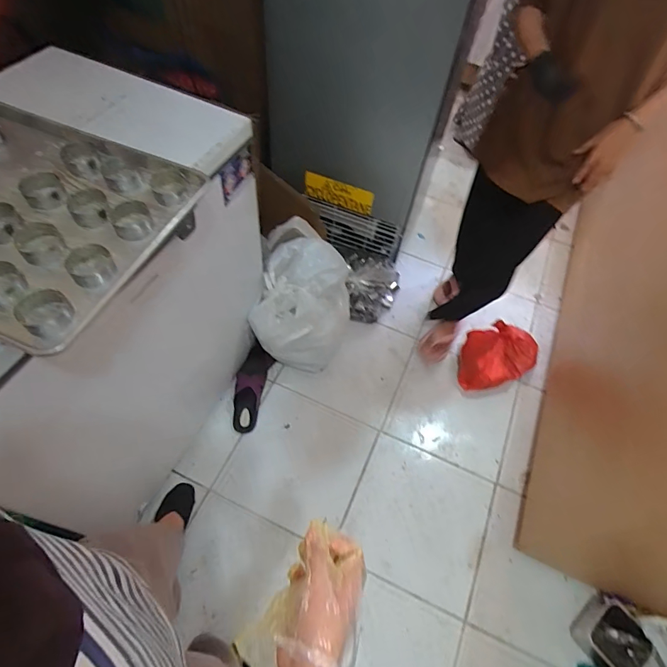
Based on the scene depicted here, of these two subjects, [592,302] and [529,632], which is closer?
[529,632]

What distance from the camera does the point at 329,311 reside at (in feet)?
4.285

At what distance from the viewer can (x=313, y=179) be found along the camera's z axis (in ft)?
4.773

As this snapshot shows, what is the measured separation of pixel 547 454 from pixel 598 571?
32.7cm

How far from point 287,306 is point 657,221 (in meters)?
1.091

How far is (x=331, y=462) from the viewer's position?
1.310 m

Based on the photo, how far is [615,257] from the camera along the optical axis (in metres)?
1.392

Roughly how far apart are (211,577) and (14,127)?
3.674 feet

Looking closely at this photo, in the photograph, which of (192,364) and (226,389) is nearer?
(192,364)

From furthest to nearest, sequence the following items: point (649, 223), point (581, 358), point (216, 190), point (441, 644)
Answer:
1. point (581, 358)
2. point (649, 223)
3. point (441, 644)
4. point (216, 190)

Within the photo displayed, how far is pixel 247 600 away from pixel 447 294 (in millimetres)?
1211

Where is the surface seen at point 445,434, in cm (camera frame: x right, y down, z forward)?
(37.2, 33.5, 139.2)

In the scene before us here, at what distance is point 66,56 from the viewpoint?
3.077ft

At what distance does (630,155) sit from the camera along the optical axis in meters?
1.310

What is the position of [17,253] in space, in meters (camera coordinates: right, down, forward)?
(-0.469, -0.118, 0.623)

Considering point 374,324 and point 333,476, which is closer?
point 333,476

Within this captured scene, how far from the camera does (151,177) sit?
0.739m

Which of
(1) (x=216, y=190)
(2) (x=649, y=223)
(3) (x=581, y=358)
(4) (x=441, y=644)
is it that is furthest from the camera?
(3) (x=581, y=358)

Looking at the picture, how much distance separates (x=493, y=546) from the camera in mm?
1221

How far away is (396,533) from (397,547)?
3.6 centimetres

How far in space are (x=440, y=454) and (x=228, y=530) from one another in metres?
0.685

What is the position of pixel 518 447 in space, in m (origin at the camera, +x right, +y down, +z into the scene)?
(0.605, 0.371, 1.370)

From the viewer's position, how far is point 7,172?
742mm
